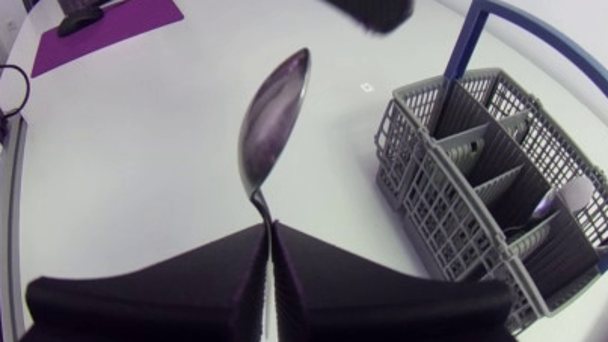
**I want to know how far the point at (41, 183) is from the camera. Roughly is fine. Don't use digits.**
three hundred fifty-four millimetres

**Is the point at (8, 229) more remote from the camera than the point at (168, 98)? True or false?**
false

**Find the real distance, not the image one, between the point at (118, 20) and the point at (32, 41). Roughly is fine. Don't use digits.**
two hundred sixty-six millimetres

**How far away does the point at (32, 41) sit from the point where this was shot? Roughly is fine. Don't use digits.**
six hundred sixteen millimetres

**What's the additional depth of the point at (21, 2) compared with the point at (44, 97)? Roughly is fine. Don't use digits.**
one thousand two hundred seventy-seven millimetres

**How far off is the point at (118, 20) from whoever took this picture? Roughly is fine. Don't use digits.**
six hundred thirty-six millimetres

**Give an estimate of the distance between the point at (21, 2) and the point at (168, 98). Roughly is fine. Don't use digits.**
two thousand six hundred forty-five millimetres

